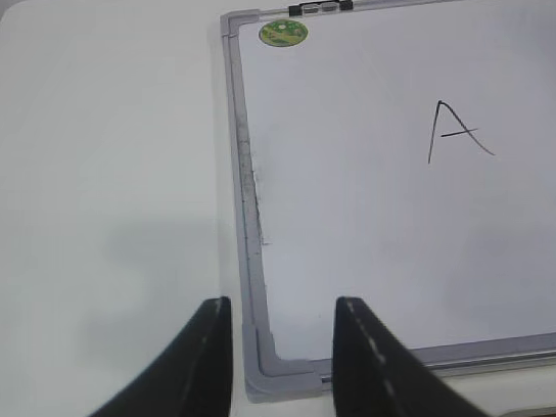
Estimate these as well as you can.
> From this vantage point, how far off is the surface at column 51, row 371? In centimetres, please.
33.3 centimetres
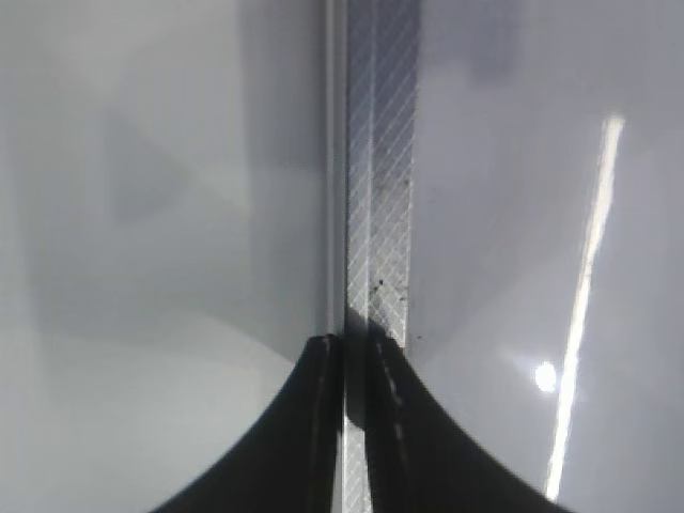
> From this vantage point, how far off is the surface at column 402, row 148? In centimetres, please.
10.5 centimetres
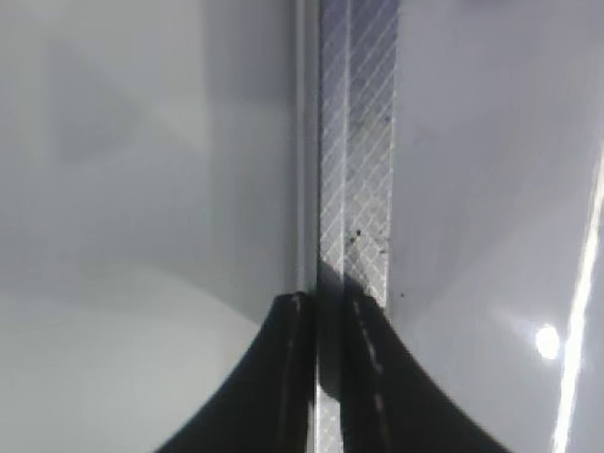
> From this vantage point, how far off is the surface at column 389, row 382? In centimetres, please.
8.6 centimetres
